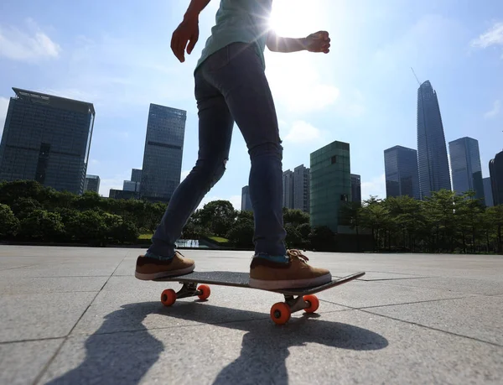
- Can I get the width of the skateboard? (in meters) No need to be exact. Number only.
= 0.2
- More than 0.2 m wide: is that true of the blue jeans? Answer yes or no.
= yes
- longest dimension the skateboard
(in meters) No need to be exact. Number only.
= 0.7
